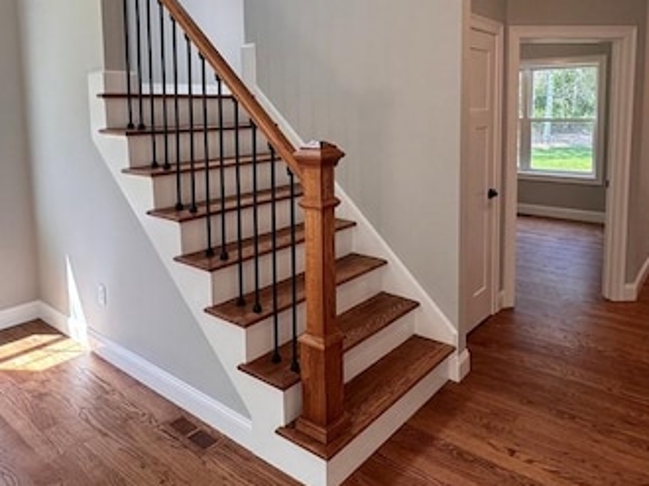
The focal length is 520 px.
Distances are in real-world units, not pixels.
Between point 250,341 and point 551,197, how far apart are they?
5443 millimetres

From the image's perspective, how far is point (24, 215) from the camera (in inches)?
139

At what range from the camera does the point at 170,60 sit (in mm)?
3655

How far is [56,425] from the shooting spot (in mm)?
2570

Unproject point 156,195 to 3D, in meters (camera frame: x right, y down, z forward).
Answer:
(-0.83, -0.25, 2.55)

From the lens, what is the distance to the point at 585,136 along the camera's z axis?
6183mm

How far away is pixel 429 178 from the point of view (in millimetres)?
2692

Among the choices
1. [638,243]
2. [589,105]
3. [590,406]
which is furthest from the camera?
[589,105]

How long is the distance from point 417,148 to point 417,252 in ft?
1.90

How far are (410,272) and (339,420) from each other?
1.02 meters

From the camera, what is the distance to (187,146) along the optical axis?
9.54 ft

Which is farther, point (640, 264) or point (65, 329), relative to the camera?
point (640, 264)

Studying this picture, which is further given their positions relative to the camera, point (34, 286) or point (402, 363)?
point (34, 286)

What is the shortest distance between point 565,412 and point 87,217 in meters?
2.74

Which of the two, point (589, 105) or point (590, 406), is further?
point (589, 105)

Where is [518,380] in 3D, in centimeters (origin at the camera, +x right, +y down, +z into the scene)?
(103, 70, 289)

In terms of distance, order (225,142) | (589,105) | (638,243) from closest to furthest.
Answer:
(225,142)
(638,243)
(589,105)

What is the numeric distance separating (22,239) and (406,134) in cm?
268

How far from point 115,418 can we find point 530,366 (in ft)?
7.14

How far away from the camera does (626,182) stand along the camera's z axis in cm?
363

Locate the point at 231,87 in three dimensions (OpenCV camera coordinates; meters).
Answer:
(-0.41, -0.69, 2.17)

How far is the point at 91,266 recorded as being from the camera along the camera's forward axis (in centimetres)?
312

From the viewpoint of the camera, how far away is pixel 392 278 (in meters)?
3.02
